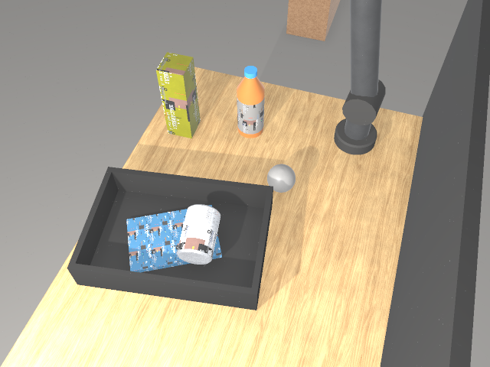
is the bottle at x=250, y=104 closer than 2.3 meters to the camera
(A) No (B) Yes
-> B
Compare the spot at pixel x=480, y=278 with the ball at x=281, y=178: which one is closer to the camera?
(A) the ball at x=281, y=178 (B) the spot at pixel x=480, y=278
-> A
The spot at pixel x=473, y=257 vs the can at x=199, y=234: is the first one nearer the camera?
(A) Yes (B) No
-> A
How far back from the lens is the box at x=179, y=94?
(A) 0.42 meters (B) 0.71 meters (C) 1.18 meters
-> C
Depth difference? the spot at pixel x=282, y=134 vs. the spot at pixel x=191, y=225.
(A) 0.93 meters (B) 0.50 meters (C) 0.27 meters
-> C
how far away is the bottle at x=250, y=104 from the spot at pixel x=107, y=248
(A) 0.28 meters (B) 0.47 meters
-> B
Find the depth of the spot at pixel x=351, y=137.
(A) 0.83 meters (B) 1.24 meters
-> B
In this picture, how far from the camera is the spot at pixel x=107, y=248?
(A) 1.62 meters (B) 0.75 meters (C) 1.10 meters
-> C
